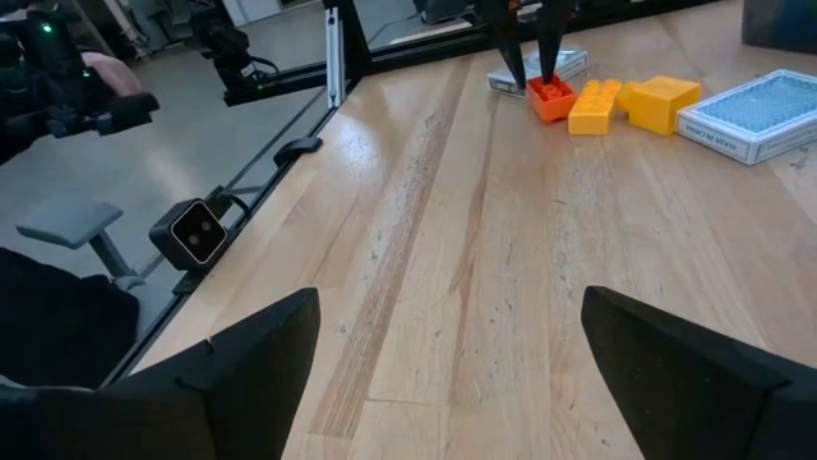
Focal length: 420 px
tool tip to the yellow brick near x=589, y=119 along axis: 0.262 metres
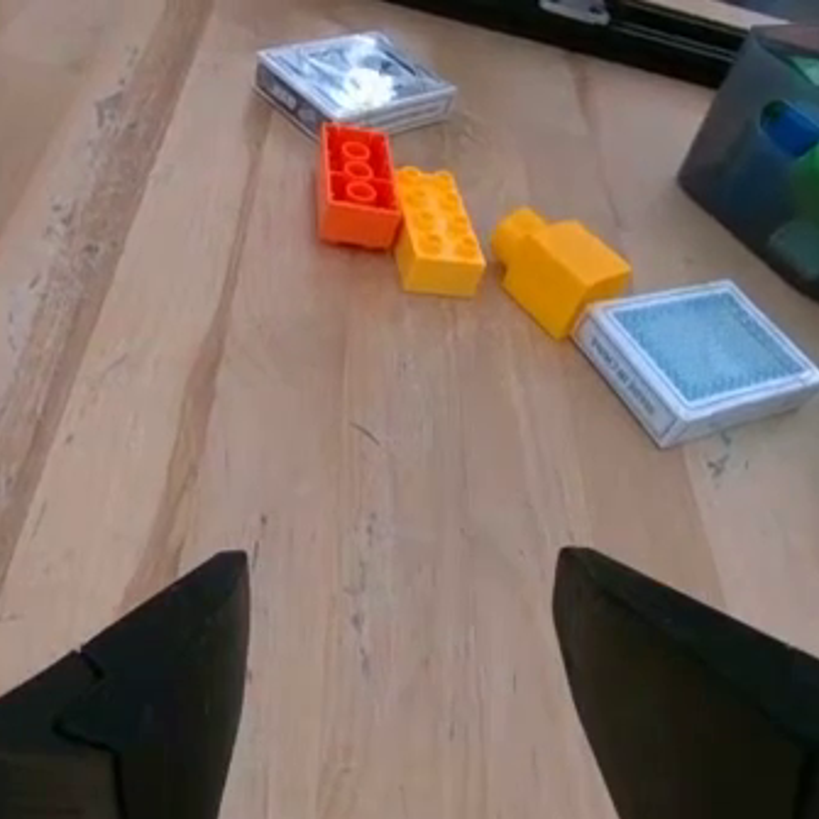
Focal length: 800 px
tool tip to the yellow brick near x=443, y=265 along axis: 0.241 metres
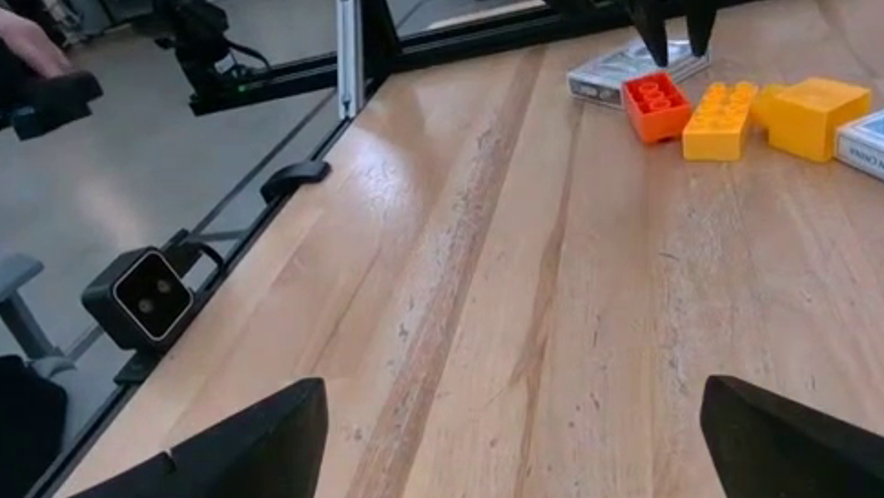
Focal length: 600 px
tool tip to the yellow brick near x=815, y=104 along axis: 0.239 metres
